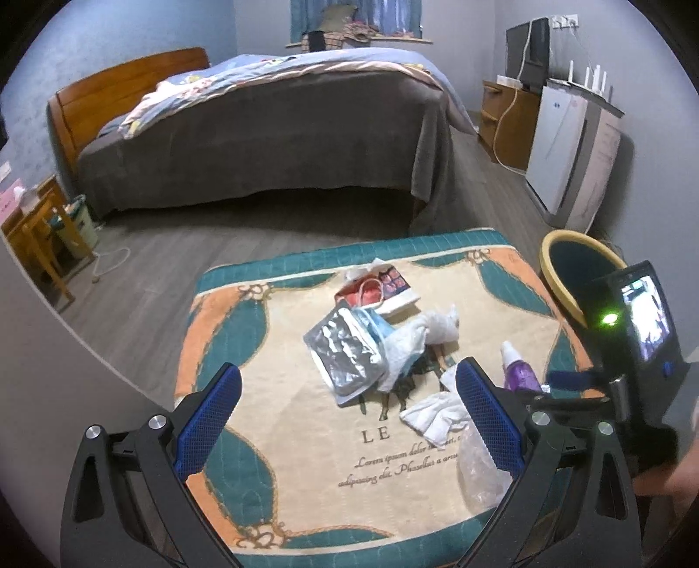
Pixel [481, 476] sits 18.2 cm from the camera.
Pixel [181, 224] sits 92.8 cm from the camera.
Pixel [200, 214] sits 95.8 cm from the camera.
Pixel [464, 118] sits 59.3 cm from the camera.
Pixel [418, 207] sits 74.3 cm from the camera.
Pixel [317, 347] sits 28.6 cm from the camera.
